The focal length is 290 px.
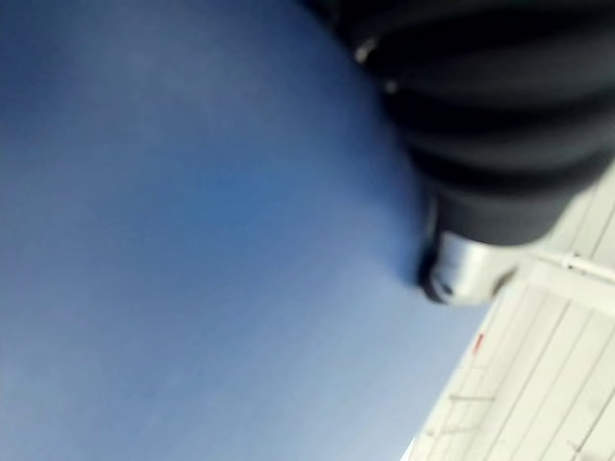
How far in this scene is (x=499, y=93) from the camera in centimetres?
7.5

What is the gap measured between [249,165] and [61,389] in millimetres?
66

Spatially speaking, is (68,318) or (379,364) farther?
(379,364)

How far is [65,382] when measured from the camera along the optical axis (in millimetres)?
62

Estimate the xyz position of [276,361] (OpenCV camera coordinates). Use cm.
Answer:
(-1.5, 5.0, 11.8)

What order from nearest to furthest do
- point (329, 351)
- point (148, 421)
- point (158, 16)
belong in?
point (158, 16) → point (148, 421) → point (329, 351)

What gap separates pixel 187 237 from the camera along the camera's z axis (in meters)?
0.079

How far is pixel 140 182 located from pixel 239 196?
0.97 inches

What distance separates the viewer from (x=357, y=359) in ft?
0.511

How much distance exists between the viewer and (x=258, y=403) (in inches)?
4.84

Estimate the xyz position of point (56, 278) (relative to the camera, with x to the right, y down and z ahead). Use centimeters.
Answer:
(-5.5, 0.9, 6.2)

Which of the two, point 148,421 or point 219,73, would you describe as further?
point 148,421

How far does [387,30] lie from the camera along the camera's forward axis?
7.9 centimetres

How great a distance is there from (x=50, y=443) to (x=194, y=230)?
5.9 cm

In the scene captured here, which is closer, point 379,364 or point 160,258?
point 160,258

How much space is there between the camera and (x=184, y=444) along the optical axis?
0.114 meters

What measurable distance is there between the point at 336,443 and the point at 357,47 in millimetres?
182

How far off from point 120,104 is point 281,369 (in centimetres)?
10.5

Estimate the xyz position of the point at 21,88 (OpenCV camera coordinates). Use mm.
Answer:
(-49, -25, 48)

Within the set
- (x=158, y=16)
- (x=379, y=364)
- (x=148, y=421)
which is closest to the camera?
(x=158, y=16)

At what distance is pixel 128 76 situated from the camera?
0.198ft

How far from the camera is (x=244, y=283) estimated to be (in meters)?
0.099

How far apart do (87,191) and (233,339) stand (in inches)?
2.46
